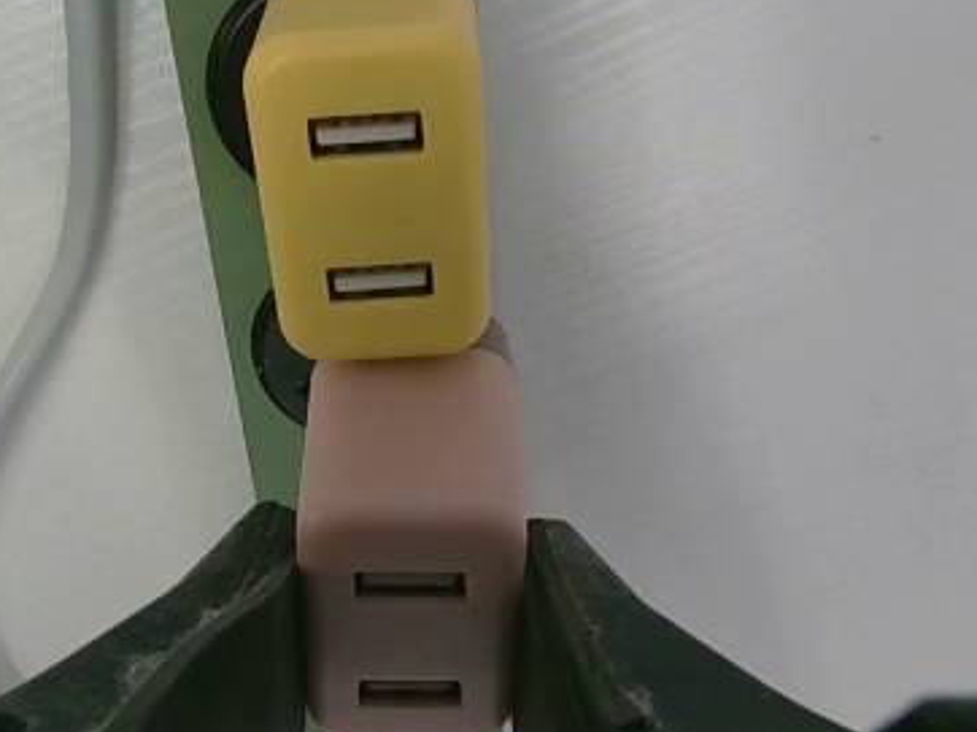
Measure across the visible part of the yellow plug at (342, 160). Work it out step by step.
Real span ≈ 2.4 cm
Endpoints: (257, 164), (481, 155)
Span in pixels = √((481 - 257)² + (164 - 155)²) = 224 px
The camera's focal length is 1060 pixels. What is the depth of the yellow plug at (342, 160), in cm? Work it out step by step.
Distance = focal length · real span / span in pixels = 1060 · 2.4 / 224 = 11.4 cm
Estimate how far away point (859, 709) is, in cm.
27.9
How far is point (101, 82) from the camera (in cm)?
17.9
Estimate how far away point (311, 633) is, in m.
0.13
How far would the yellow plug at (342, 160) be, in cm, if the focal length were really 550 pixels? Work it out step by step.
Distance = focal length · real span / span in pixels = 550 · 2.4 / 224 = 5.9 cm
